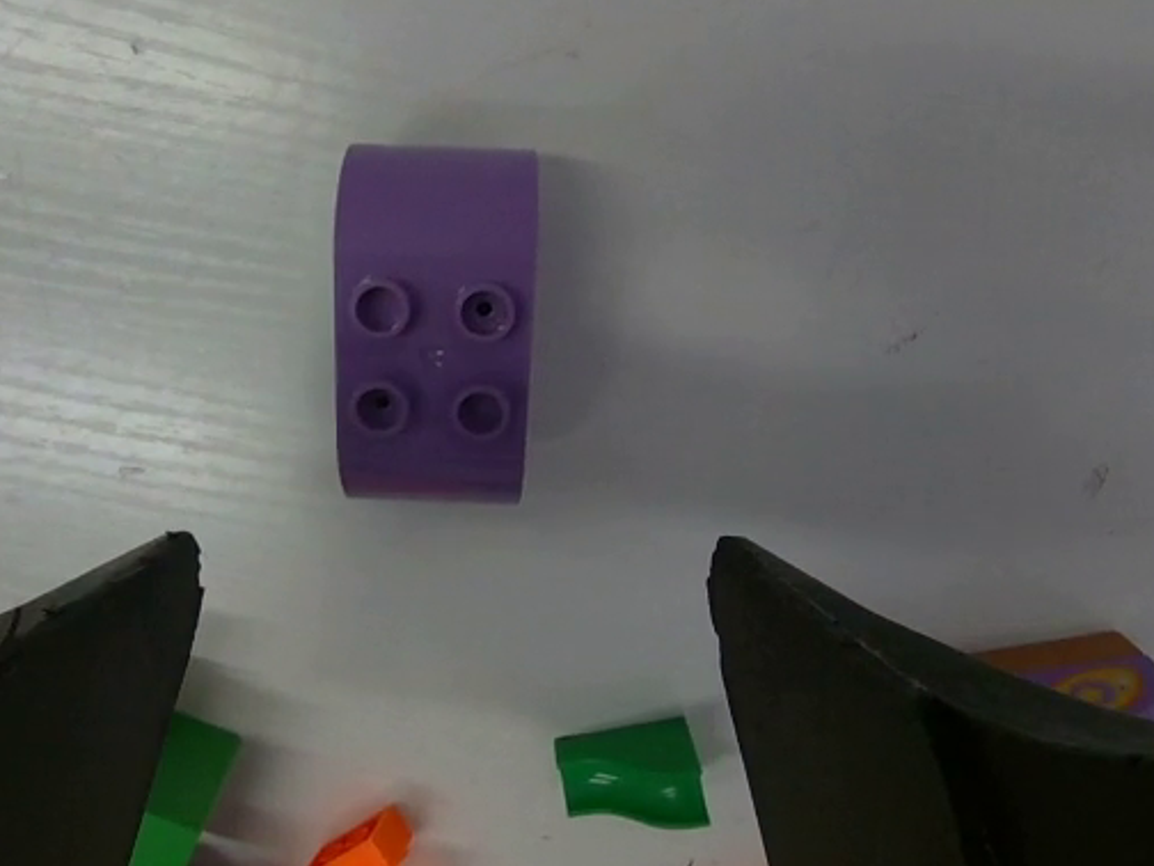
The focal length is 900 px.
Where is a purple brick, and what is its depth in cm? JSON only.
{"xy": [436, 221], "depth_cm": 14.2}
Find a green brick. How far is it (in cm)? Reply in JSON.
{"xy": [198, 757], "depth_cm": 20.3}
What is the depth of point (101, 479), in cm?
19.3
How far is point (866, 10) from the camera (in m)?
0.160
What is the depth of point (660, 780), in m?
0.200
